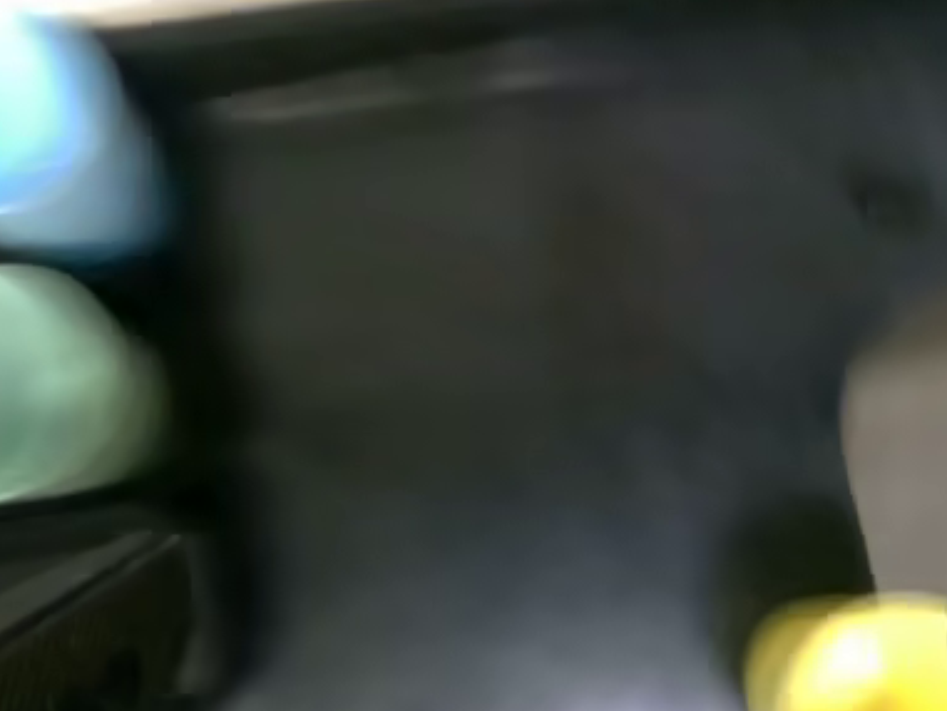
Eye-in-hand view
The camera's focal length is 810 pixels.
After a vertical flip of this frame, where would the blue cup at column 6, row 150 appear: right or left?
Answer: left
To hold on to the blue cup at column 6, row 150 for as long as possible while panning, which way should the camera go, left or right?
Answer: left
